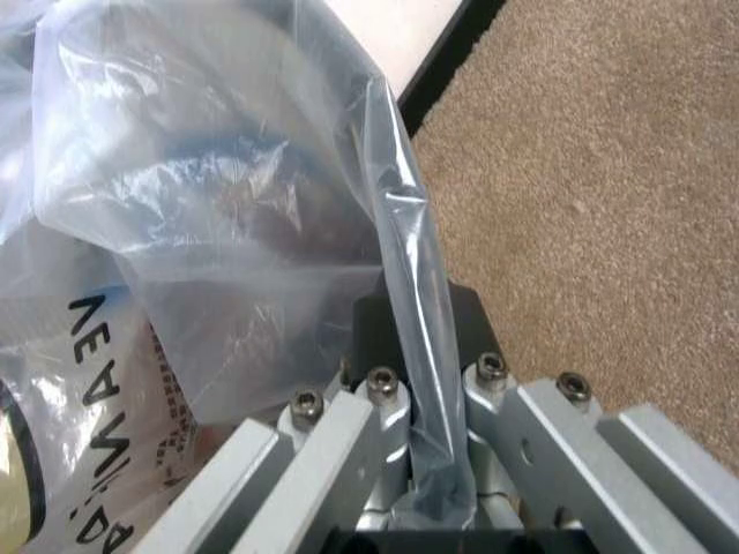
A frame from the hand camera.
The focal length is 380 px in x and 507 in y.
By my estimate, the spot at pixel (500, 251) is 41.1 cm from the camera.
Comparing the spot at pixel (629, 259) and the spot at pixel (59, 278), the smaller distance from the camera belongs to the spot at pixel (59, 278).
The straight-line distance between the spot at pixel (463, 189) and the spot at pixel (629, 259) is 18.0 cm.
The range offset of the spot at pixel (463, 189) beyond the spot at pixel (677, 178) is 12.3 cm.
